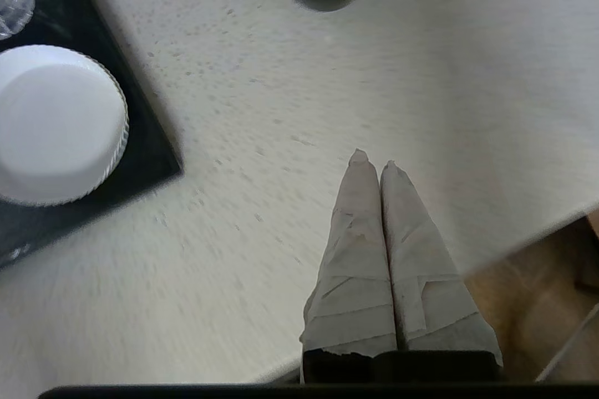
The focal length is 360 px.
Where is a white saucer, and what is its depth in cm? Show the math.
Pixel: (41, 68)
Edge pixels: (59, 47), (59, 203)
Span in pixels = 203 − 47 = 156 px
True span ≈ 9.8 cm
Depth = focal length × true span ÷ span in pixels = 360 × 9.8 ÷ 156 = 22.6 cm
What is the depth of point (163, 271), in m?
0.239
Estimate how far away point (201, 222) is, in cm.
24.2
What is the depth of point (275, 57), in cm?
25.5
